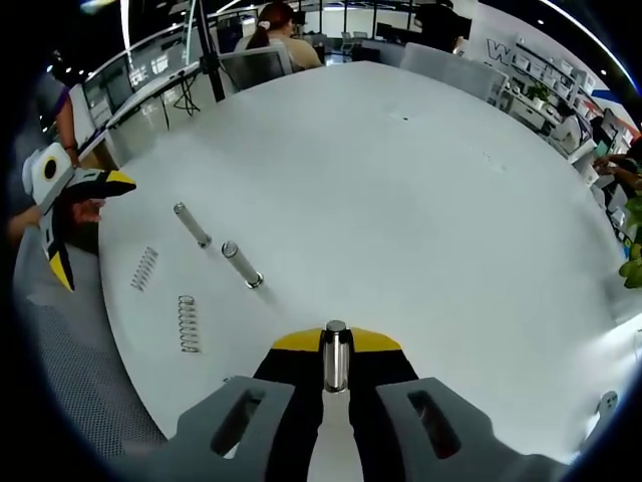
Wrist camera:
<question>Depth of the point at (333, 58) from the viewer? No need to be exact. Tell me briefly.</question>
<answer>The point at (333, 58) lies at roughly 382 cm from the camera.</answer>
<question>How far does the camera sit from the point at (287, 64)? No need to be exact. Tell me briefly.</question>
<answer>From the lens, the point at (287, 64) is about 78 cm away.</answer>
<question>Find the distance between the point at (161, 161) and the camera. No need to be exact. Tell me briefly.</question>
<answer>The point at (161, 161) lies at roughly 31 cm from the camera.</answer>
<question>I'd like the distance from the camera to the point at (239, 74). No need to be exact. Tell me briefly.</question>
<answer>Measured from the camera, the point at (239, 74) is 78 cm away.</answer>
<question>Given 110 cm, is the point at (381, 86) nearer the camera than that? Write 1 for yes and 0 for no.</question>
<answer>1</answer>
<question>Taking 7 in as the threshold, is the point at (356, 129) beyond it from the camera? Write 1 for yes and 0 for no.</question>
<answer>1</answer>
